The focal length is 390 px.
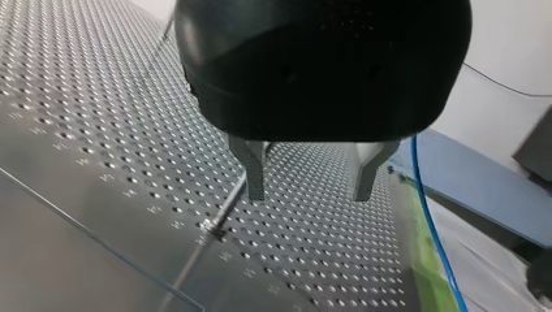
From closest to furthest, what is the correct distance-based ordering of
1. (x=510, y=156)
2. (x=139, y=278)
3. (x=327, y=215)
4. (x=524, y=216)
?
(x=139, y=278) < (x=327, y=215) < (x=524, y=216) < (x=510, y=156)

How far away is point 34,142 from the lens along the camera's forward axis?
265 mm

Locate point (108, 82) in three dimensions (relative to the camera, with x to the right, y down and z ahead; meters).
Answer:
(-0.183, -0.092, 0.423)

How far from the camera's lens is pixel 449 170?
3.422 ft

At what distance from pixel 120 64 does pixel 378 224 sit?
380 millimetres

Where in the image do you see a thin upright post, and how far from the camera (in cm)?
[224,211], 28.6 cm

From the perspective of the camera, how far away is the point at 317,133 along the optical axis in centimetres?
9.1

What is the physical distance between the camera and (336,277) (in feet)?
1.08

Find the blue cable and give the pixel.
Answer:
[432, 228]

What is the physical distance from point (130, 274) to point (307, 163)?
14.98 inches

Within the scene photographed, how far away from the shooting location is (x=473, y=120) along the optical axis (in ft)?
4.75

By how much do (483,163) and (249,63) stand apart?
51.88 inches

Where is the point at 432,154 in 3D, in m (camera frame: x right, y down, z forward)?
(0.427, -0.040, 1.111)

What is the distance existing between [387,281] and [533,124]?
132.4 centimetres

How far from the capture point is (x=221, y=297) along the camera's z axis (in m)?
0.23

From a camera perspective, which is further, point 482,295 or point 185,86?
point 185,86

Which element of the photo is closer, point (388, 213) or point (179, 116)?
point (179, 116)

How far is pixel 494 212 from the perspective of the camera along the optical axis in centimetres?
90.8

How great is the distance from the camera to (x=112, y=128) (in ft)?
1.12
